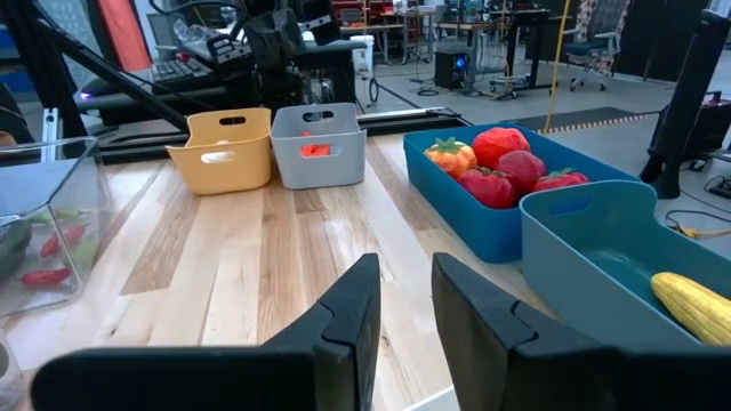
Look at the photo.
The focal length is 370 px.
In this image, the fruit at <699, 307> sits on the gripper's right.
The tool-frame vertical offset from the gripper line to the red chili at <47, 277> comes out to 12.3 cm down.
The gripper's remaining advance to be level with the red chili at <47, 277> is 19.9 cm.
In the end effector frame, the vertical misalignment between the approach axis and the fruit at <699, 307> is 10.7 cm down.
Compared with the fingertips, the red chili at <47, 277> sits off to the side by 31.2 cm left.
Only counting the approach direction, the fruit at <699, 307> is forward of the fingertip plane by 13.3 cm.
